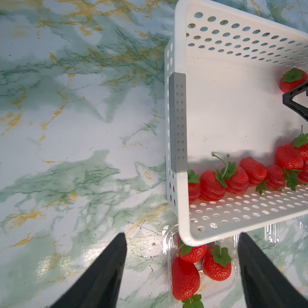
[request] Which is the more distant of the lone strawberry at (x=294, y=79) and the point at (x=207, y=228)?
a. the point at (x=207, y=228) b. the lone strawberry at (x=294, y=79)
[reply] b
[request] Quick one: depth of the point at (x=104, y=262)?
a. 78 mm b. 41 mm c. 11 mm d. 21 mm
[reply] a
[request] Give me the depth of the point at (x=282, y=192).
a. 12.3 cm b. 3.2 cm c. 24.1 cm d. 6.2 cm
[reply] c
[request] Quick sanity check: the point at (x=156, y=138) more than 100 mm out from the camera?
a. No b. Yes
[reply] b
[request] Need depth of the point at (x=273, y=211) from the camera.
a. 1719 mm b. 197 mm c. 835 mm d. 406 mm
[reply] b
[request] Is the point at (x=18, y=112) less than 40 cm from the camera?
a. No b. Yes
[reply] b
